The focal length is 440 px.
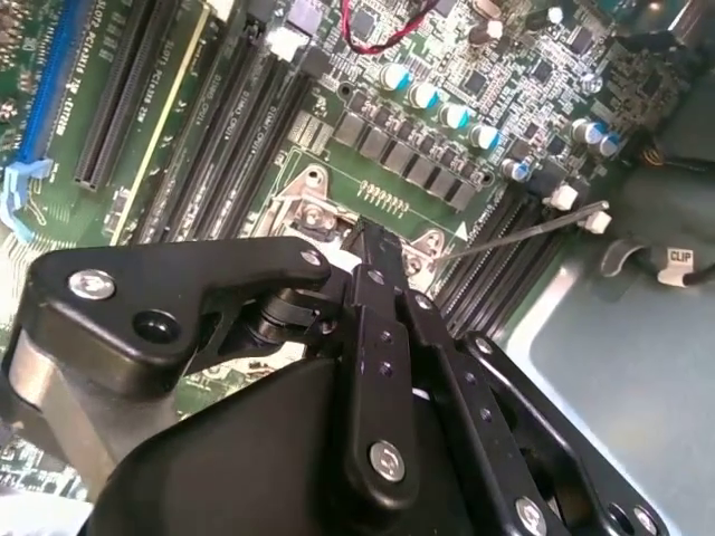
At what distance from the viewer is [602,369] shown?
0.557 ft

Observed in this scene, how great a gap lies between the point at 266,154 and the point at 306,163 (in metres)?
0.015

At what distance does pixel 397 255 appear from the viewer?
0.146 meters

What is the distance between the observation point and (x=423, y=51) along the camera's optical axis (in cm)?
15.3

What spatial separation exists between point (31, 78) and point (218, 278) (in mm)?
94

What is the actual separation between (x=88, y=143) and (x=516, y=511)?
0.152 m

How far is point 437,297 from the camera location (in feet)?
0.637

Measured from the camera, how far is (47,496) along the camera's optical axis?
0.204m

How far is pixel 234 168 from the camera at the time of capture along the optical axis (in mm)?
158

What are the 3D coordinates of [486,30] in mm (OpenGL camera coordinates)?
(43, 78, -144)

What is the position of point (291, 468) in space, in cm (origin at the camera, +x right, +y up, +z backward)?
(-0.9, -2.9, -6.3)

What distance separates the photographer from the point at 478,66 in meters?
0.158

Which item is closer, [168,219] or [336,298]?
[336,298]

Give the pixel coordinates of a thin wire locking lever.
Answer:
(525, 231)

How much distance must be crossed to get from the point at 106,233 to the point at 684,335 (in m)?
0.206

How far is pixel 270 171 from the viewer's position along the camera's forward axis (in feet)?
0.527

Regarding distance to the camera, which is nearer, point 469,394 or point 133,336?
point 133,336

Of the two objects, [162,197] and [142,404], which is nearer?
[142,404]
